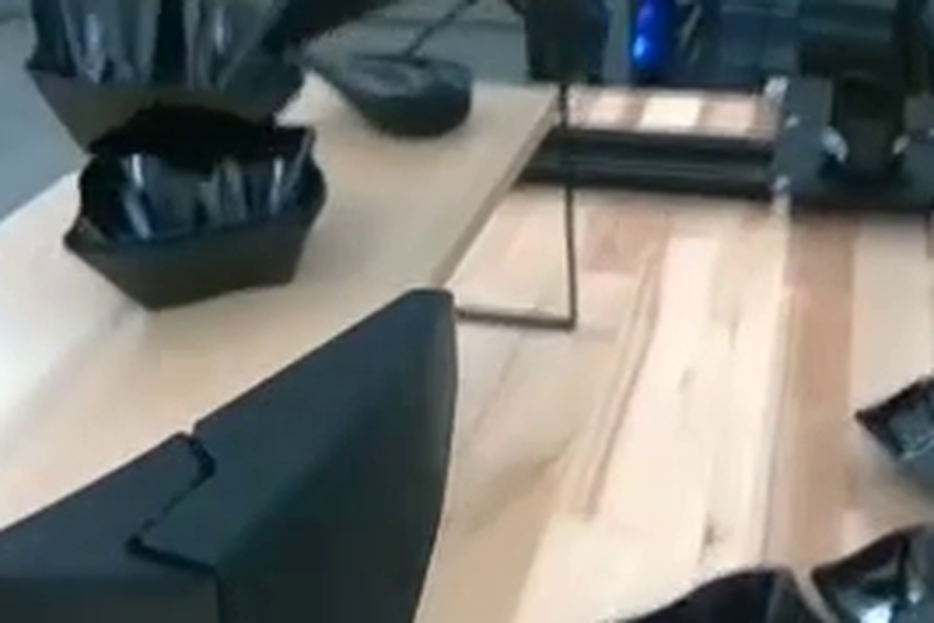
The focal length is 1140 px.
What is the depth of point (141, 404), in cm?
36.2
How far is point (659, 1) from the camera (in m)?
2.62
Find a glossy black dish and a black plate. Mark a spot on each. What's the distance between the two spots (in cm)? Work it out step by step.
Glossy black dish: pixel (201, 180), depth ≈ 44.1 cm
Black plate: pixel (925, 425), depth ≈ 53.4 cm
Difference in the image plane ≈ 32.9 cm
Depth difference = 53.4 - 44.1 = 9.3 cm
Distance = sqrt(difference in the image plane^2 + depth difference^2) = sqrt(32.9^2 + 9.3^2) = 34.2 cm
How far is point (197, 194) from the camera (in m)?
0.44
